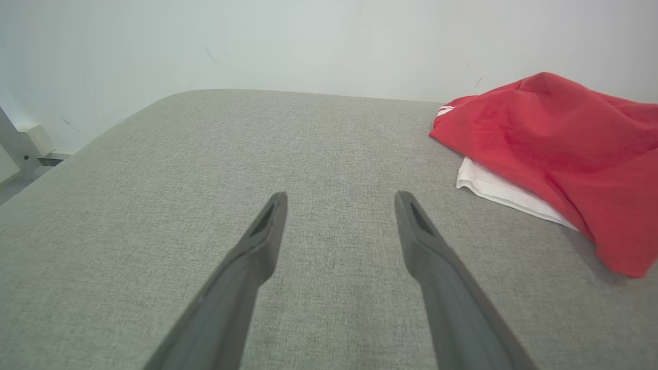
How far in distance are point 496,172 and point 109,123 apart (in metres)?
0.875

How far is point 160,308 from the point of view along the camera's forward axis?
6.33 inches

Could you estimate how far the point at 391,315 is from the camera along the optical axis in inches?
6.21

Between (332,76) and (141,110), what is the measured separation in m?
0.367

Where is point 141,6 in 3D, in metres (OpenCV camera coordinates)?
(-0.378, -0.360, 0.540)

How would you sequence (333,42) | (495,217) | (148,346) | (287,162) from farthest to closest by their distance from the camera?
(333,42) > (287,162) > (495,217) > (148,346)

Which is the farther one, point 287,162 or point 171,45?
point 171,45

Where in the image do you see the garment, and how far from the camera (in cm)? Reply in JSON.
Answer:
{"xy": [563, 132], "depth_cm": 21.3}

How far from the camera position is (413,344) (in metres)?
0.147

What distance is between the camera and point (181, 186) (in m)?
0.237

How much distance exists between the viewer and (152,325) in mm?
154

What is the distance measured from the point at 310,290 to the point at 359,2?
544 millimetres

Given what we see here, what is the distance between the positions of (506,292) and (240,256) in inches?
6.88

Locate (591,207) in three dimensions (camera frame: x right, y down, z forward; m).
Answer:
(0.191, 0.016, 0.182)

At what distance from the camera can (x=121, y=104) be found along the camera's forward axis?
67.0 centimetres

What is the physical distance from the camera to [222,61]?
0.593 meters

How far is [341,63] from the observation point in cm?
57.5

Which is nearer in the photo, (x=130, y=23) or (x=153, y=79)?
(x=130, y=23)
